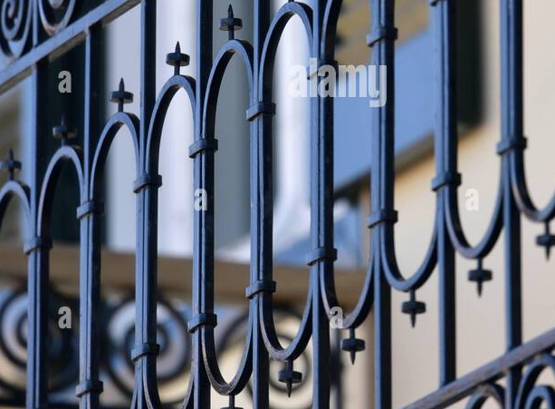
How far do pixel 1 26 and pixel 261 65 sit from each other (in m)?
0.93

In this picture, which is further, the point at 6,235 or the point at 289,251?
the point at 6,235

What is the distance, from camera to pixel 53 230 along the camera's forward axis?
8354mm

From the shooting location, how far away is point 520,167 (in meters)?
3.33

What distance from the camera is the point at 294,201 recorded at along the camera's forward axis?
7399 millimetres

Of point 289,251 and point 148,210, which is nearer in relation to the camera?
point 148,210

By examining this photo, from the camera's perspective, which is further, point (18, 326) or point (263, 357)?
point (18, 326)

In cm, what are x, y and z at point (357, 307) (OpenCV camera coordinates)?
(11, 14, 353)

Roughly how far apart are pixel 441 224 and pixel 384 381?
25 cm

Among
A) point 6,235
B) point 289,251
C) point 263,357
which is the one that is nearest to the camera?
point 263,357

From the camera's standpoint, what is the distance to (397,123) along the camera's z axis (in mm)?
6573

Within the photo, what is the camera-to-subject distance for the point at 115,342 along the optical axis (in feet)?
24.4

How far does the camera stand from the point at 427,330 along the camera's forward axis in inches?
257

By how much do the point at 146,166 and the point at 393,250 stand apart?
0.66 m

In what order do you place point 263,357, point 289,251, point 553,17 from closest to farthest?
point 263,357 → point 553,17 → point 289,251

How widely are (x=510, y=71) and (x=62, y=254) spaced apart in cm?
337

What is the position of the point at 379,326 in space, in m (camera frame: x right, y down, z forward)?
(0.14, 0.16, 3.48)

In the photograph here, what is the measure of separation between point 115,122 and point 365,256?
275 cm

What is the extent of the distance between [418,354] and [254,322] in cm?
286

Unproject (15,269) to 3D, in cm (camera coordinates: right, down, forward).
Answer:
(-69, 17, 679)

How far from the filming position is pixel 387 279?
349 centimetres

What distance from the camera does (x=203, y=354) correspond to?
3.87m

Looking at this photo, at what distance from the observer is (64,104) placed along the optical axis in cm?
795
